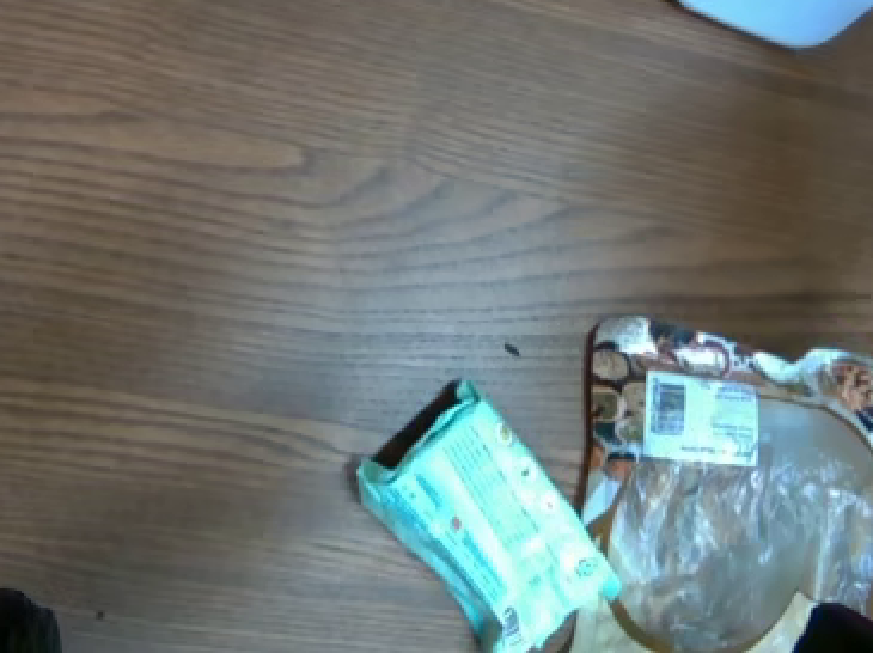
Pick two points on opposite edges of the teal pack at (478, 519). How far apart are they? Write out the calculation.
Physical size ~ 11.0 cm
Edge pixels: (419, 437), (556, 628)
Apparent size = sqrt((556 - 419)**2 + (628 - 437)**2) = 235 px
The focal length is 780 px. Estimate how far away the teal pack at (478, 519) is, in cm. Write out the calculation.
Distance = focal length * physical size / apparent size = 780 * 11.0 / 235 = 36.5 cm
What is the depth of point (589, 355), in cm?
38.1
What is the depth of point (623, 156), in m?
0.386
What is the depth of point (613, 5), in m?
0.386
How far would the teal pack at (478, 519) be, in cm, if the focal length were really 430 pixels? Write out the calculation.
Distance = focal length * physical size / apparent size = 430 * 11.0 / 235 = 20.1 cm
